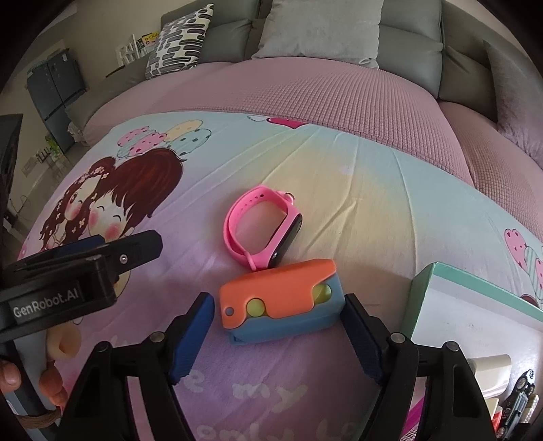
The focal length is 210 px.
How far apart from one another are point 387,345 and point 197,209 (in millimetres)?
163

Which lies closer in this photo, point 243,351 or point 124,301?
point 243,351

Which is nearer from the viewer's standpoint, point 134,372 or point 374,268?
point 134,372

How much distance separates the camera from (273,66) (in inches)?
15.66

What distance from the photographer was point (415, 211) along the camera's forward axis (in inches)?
5.73

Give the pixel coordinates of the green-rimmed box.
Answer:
(475, 285)

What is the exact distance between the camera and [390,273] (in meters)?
0.125

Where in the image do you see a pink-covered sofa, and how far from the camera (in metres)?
[305, 92], 0.297 metres

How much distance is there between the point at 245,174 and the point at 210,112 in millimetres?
201

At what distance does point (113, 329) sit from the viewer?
0.398 ft

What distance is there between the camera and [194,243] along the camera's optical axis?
15.1cm

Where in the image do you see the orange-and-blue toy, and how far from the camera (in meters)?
(280, 300), 0.109 meters

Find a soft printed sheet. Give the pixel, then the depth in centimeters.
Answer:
(356, 204), 15.4 centimeters

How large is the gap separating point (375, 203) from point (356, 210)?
20mm

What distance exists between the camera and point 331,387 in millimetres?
96

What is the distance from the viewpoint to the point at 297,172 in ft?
0.582

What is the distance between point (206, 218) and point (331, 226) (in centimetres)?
9.7

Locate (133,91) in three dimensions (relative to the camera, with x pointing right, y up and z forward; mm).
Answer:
(-647, 678, 605)

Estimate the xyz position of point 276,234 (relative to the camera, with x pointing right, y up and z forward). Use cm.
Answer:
(0.1, 0.3, 13.0)

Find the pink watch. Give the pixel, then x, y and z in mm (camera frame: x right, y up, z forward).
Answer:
(261, 227), at (-10, 9, 152)

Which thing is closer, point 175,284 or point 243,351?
point 243,351

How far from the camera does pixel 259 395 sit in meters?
0.098
